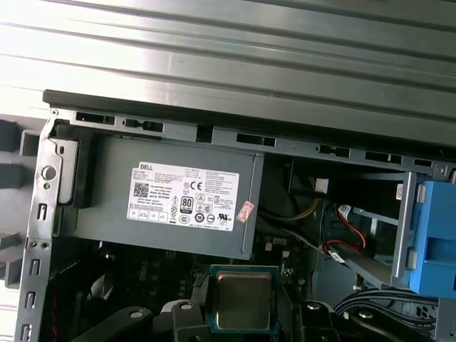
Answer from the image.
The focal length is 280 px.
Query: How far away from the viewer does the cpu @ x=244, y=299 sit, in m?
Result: 0.154 m.
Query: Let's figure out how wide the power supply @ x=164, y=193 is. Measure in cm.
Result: 7.6 cm.
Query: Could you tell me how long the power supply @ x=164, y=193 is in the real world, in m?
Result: 0.117 m.
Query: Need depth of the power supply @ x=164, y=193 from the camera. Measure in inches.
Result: 8.1 in.
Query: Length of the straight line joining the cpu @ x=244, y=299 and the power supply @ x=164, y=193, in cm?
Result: 9.3 cm.
